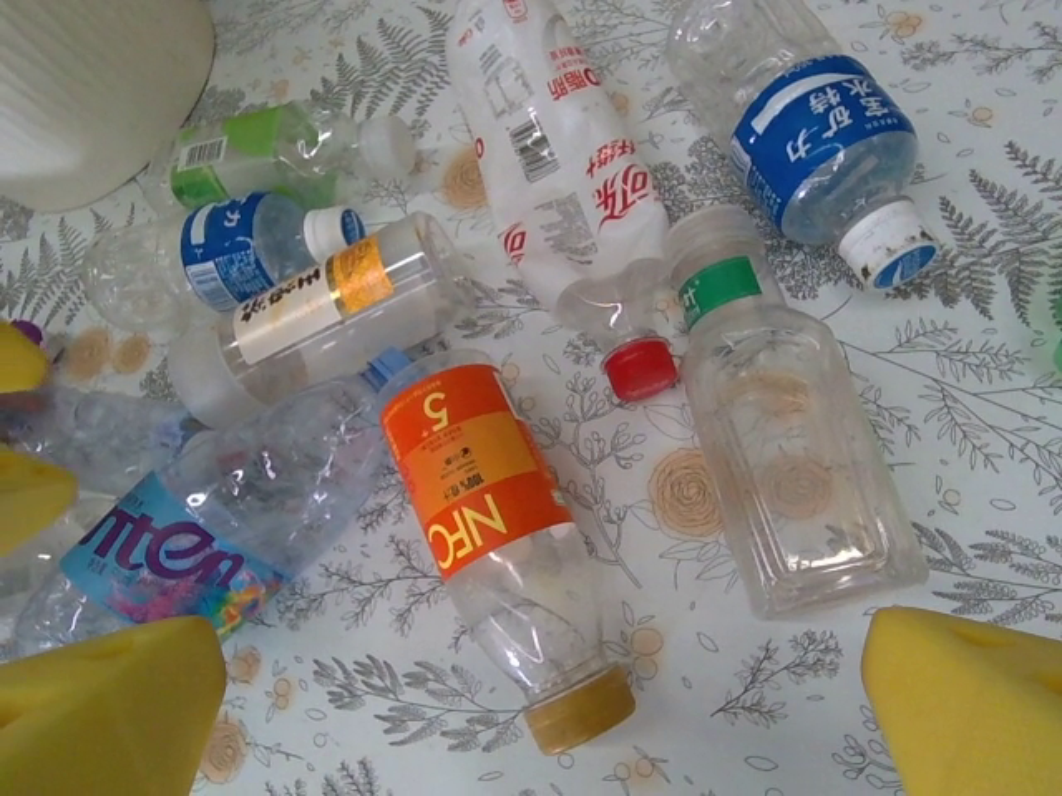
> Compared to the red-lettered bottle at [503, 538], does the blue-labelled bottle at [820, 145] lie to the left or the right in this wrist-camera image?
right
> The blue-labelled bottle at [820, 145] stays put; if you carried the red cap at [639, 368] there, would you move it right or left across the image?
right
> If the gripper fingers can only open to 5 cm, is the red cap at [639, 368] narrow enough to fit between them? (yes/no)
yes
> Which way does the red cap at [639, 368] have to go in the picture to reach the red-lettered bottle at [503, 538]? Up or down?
down
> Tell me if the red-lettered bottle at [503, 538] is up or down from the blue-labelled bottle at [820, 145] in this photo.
down
